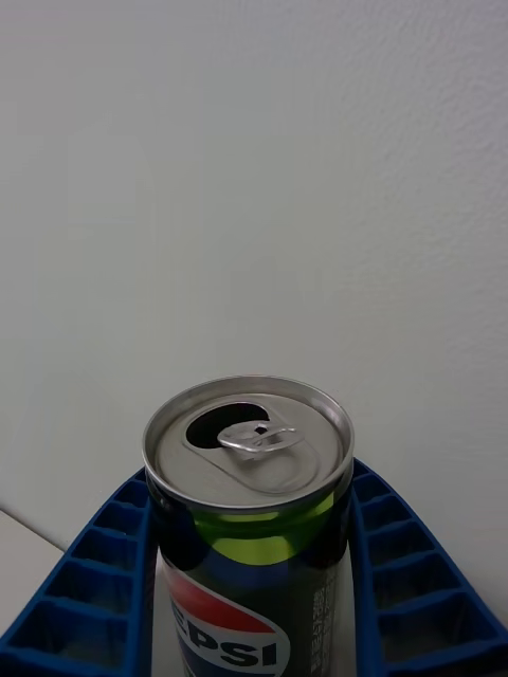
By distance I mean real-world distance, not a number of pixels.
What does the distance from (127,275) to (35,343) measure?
147 millimetres

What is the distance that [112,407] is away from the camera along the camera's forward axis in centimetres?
33.5

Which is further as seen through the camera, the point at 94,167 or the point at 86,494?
the point at 86,494

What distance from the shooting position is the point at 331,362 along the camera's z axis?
219 millimetres

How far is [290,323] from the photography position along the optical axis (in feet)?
0.73

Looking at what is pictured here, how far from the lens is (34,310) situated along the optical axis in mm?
340

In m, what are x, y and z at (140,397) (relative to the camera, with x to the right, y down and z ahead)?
(-0.082, 0.042, 0.312)

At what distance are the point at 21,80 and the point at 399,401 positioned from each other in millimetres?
293

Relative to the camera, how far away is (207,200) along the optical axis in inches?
8.75

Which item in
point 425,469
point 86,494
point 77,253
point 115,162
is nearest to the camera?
point 425,469

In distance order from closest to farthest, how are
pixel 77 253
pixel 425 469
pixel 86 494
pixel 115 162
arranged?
pixel 425 469 → pixel 115 162 → pixel 77 253 → pixel 86 494

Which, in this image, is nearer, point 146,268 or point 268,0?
point 268,0

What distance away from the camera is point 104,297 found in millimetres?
289

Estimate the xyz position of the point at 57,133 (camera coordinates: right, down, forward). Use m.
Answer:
(-0.119, -0.128, 0.254)

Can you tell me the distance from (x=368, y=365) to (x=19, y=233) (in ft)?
0.89

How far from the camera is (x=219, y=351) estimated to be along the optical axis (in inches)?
10.04

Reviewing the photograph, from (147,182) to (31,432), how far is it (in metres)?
0.32

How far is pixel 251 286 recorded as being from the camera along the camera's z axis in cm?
22.6

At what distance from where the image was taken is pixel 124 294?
0.908 feet

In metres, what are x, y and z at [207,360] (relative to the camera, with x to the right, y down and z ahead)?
(-0.026, 0.012, 0.262)

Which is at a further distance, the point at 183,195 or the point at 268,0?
the point at 183,195

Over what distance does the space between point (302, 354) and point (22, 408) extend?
33.2 centimetres

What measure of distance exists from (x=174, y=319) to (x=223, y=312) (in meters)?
0.04
